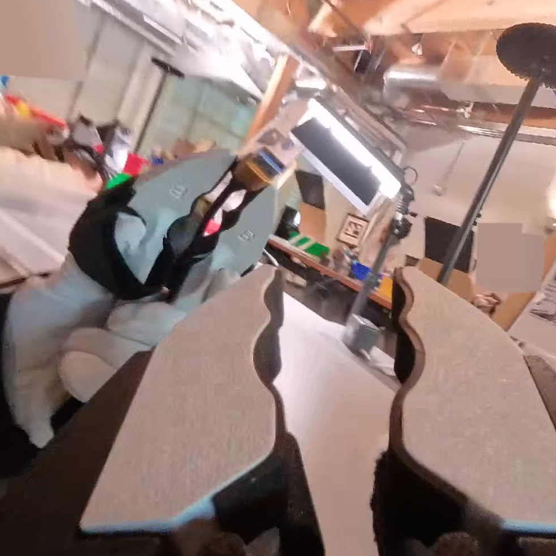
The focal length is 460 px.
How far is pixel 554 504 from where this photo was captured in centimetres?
5.9

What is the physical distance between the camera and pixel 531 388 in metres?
0.08

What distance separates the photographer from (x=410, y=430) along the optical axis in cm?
7.3

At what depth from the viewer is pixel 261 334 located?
3.91 inches

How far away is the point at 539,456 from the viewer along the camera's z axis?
2.57 inches

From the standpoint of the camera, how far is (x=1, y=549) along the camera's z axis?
2.49 inches

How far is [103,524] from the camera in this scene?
0.212ft

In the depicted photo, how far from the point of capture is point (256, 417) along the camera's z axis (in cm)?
7.8

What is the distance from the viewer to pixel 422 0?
14.173 feet
